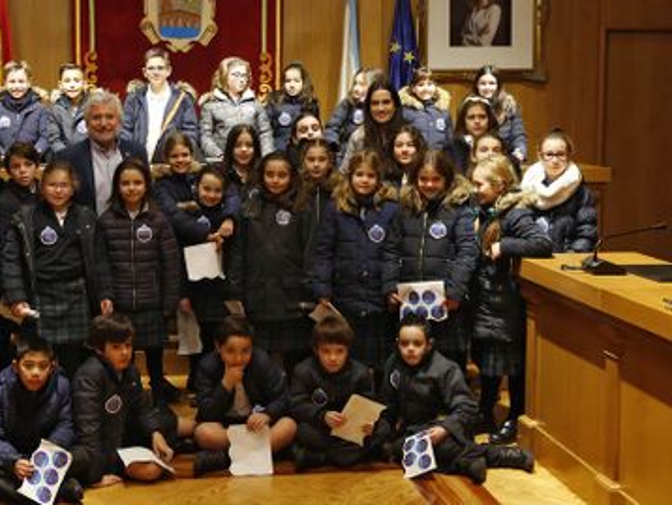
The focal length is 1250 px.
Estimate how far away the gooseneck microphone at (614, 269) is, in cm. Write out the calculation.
Opposite edges: (580, 266), (669, 224)
Physical span across the view ≈ 38.1 cm
Span in the image = √((669 - 580)² + (266 - 224)²) = 98 px
Distance from the camera = focal length · physical span / span in the image = 1250 · 38.1 / 98 = 486.0 cm
